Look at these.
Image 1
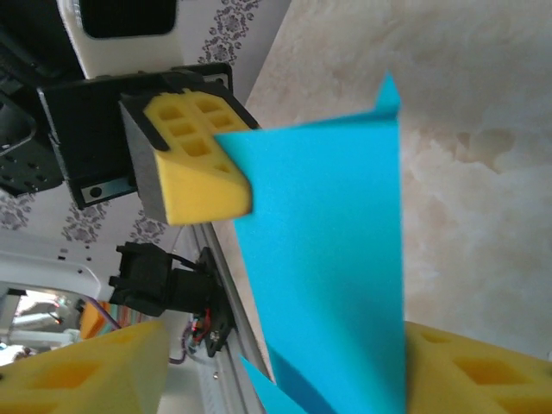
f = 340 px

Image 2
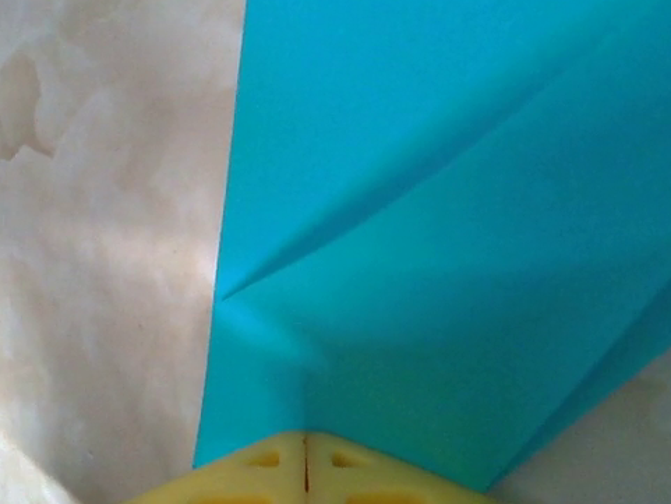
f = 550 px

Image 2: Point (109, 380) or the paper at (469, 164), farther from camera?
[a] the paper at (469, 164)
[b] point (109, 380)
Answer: [b]
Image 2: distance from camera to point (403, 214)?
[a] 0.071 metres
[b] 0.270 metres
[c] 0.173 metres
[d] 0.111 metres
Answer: [a]
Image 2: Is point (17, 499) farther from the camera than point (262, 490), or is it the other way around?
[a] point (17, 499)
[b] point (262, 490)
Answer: [a]
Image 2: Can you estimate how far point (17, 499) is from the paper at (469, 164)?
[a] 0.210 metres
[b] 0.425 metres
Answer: [a]
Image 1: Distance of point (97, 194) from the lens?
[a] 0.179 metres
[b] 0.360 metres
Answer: [a]
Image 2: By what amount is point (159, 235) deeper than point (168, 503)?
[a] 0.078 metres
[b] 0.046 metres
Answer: [b]
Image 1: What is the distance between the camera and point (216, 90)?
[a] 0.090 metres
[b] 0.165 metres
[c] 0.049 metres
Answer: [b]
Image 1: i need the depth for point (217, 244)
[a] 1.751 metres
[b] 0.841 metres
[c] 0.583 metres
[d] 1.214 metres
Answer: [c]
